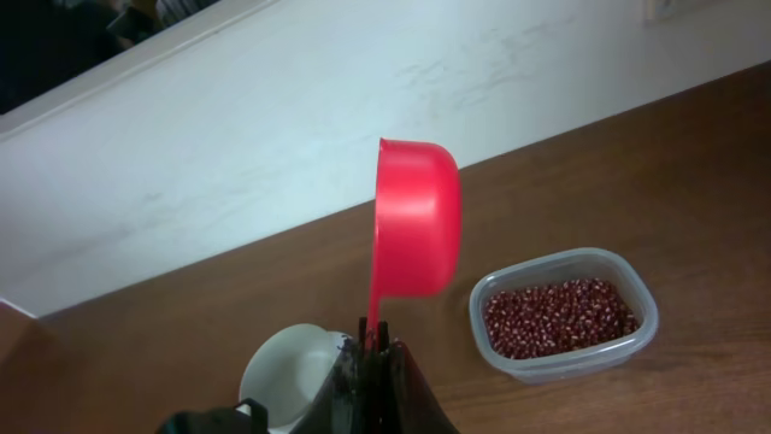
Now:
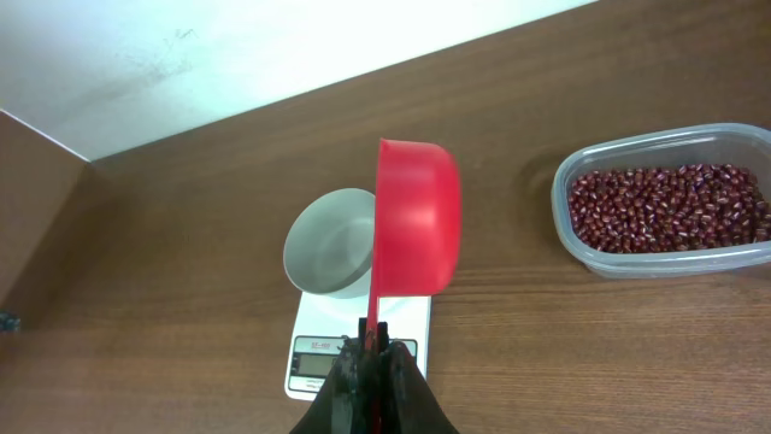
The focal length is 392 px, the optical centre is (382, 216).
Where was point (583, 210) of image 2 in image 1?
[496, 325]
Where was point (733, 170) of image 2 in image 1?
[600, 282]
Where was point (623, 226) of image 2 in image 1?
[529, 335]
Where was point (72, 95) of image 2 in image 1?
[34, 254]
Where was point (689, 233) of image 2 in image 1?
[579, 336]
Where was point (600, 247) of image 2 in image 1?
[513, 356]
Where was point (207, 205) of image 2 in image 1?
[162, 353]
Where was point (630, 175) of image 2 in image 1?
[529, 292]
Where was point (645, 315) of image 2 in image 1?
[564, 414]
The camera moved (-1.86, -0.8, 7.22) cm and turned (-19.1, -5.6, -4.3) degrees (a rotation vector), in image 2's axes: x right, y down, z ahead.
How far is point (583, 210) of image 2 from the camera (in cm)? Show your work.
Match in image 1: (496, 325)
Lens distortion: small
Corrected for the turn = (496, 325) rotated by (19.1, 5.6, 4.3) degrees = (530, 203)
Shift in x = 530 - 583 = -53 px
Pixels from centre = 530 - 382 = 148 px
Depth = (focal length · move right - pixels from centre · move ahead) / shift = (392 · (-1.86) - 148 · 7.22) / (-53) = (-729.12 - 1068.56) / (-53) = -1797.68 / (-53) = 33.9 cm
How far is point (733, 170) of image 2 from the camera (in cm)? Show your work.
Match in image 1: (600, 282)
Lens distortion: small
Corrected for the turn = (600, 282) rotated by (19.1, 5.6, 4.3) degrees = (650, 169)
Shift in x = 650 - 733 = -83 px
Pixels from centre = 650 - 382 = 268 px
Depth = (focal length · move right - pixels from centre · move ahead) / shift = (392 · (-1.86) - 268 · 7.22) / (-83) = (-729.12 - 1934.96) / (-83) = -2664.08 / (-83) = 32.1 cm
